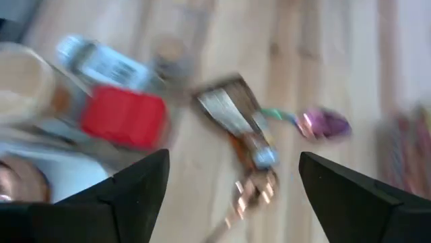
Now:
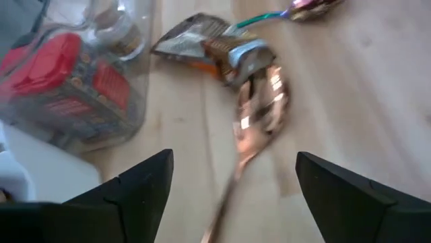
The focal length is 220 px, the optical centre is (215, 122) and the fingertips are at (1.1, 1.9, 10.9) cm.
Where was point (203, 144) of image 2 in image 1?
[210, 193]
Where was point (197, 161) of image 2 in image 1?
[202, 204]
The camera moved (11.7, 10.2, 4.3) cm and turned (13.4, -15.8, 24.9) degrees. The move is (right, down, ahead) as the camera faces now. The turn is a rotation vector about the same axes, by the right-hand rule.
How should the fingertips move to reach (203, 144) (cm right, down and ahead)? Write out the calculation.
Same point in image 1: (210, 193)
Lens distortion: small
Without the rotation = (210, 193) rotated by (-13.4, 15.8, -24.9) degrees = (322, 240)
Shift in x = 322 - 203 = 119 px
Pixels from centre = 322 - 215 = 107 px
Depth = (focal length · move right - pixels from centre · move ahead) / shift = (220 · 11.7 - 107 · 4.3) / 119 = (2574 - 460.1) / 119 = 2113.9 / 119 = 17.8 cm
Right of the camera = (x - centre x) · depth / focal length = (203 - 215) · 17.8 / 220 = -1.0 cm
Down from the camera = (y - centre y) · depth / focal length = (144 - 122) · 17.8 / 220 = 1.8 cm
From the fingertips = (right, down, depth) - fingertips = (-1.0, 1.8, 17.8) - (1.1, 1.9, 10.9) = (-2.1, -0.1, 6.9) cm
Is that point where the fingertips would close? no
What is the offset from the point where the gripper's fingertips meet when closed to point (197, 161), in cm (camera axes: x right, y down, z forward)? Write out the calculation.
Same point in image 1: (202, 204)
Lens distortion: small
Without the rotation = (202, 204) rotated by (-13.4, 15.8, -24.9) degrees = (319, 257)
Shift in x = 319 - 197 = 122 px
Pixels from centre = 319 - 215 = 104 px
Depth = (focal length · move right - pixels from centre · move ahead) / shift = (220 · 11.7 - 104 · 4.3) / 122 = (2574 - 447.2) / 122 = 2126.8 / 122 = 17.4 cm
Right of the camera = (x - centre x) · depth / focal length = (197 - 215) · 17.4 / 220 = -1.4 cm
Down from the camera = (y - centre y) · depth / focal length = (161 - 122) · 17.4 / 220 = 3.1 cm
From the fingertips = (right, down, depth) - fingertips = (-1.4, 3.1, 17.4) - (1.1, 1.9, 10.9) = (-2.5, 1.2, 6.5) cm
Is that point where the fingertips would close? no
